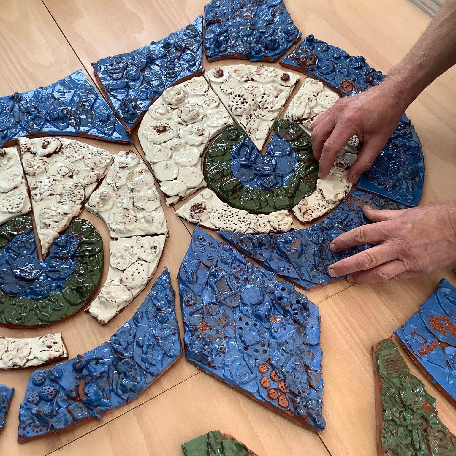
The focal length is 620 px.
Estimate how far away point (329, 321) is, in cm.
72.8
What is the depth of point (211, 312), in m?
0.714
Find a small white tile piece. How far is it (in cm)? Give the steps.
Pixel: (181, 135)
Opposite edges: (166, 204), (197, 77)
Size in pixels = sqrt((197 - 166)^2 + (204 - 77)^2) = 131 px
Real size ≈ 17.5 cm
Depth = focal length * real size / size in pixels = 620 * 17.5 / 131 = 82.8 cm
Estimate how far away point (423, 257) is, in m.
0.706
